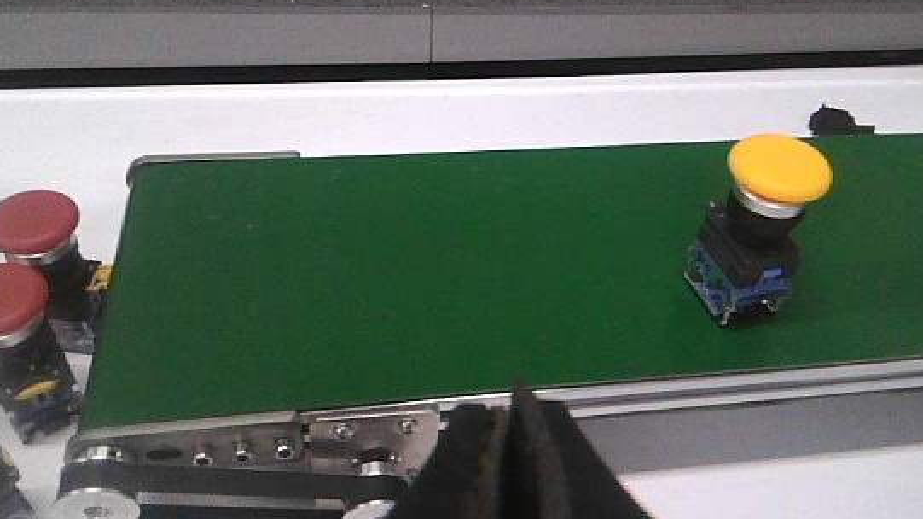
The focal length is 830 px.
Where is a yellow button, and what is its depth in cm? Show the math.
Position in the image: (775, 166)
Edges: (729, 155), (831, 181)
Size in pixels = √((831 - 729)² + (181 - 155)²) = 105 px
True size ≈ 3.8 cm
Distance = focal length × true size / size in pixels = 830 × 3.8 / 105 = 30.0 cm
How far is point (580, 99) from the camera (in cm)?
58.7
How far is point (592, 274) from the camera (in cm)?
37.2
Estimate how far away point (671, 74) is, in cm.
61.8
